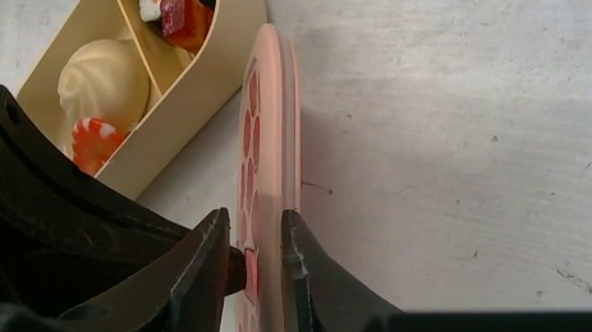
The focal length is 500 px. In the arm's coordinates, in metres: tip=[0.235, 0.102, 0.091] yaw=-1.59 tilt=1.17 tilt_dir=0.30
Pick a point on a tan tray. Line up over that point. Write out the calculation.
Tan tray: at (188, 88)
Where the gripper would land: (270, 222)
Offset right in the picture ≈ -0.070 m
Offset up in the picture ≈ 0.066 m
Picture right, in the arm's axes = (cos(yaw), sin(yaw)) = (cos(-1.59), sin(-1.59)) = (-0.019, -1.000)
Picture up, in the arm's axes = (-sin(yaw), cos(yaw)) = (1.000, -0.019)
Move = offset right * picture right + offset up * picture up = -0.070 * (-0.019, -1.000) + 0.066 * (1.000, -0.019) = (0.067, 0.069) m
New position = tip + move = (0.235, 0.102) + (0.067, 0.069) = (0.302, 0.171) m
Distance to move = sqrt(0.067^2 + 0.069^2) = 0.096 m
Lined up before the move (within 0.02 m)? 0.096 >= 0.02, so no
